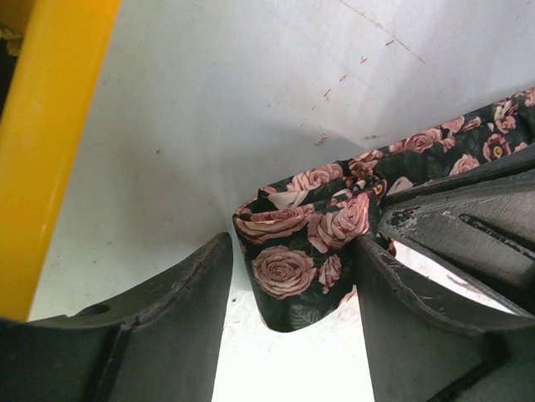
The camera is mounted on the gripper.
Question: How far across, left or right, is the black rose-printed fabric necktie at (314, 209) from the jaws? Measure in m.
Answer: 0.010 to the right

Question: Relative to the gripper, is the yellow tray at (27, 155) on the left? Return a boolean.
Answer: True

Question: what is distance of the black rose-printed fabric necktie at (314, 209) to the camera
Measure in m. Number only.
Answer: 0.136

